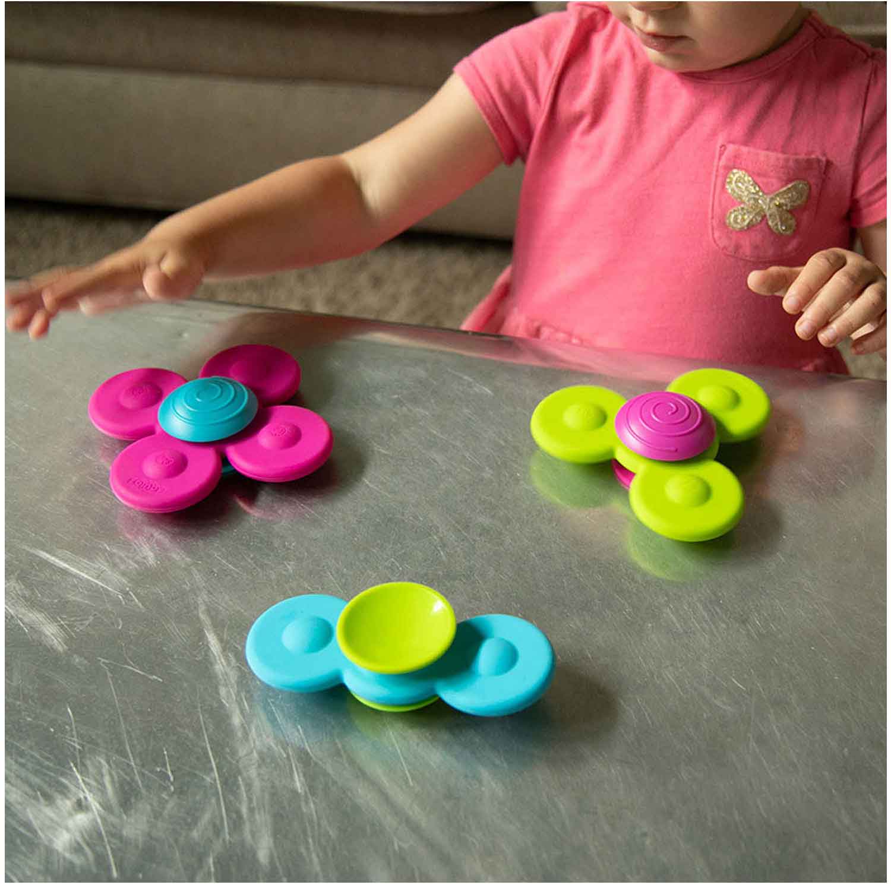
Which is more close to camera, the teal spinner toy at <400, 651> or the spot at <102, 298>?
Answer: the teal spinner toy at <400, 651>
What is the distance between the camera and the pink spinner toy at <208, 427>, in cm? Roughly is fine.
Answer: 73 cm
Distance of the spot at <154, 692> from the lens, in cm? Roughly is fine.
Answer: 65 cm
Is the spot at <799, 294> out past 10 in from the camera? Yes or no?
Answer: yes
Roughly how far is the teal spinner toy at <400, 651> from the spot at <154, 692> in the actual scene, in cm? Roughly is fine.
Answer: 10 cm
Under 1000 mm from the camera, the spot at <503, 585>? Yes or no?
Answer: yes
